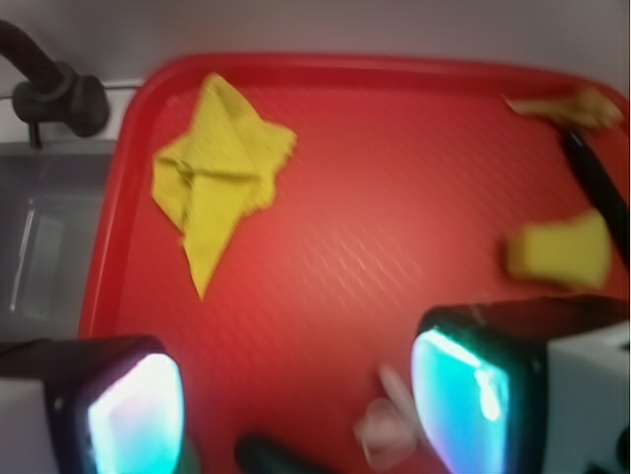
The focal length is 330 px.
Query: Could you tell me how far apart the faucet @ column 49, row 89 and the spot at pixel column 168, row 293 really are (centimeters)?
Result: 15 cm.
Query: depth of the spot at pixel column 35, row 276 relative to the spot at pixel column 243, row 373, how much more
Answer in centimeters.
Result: 4 cm.
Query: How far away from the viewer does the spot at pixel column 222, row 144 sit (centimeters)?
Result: 21 cm.
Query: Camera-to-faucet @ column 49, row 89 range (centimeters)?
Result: 19 cm.
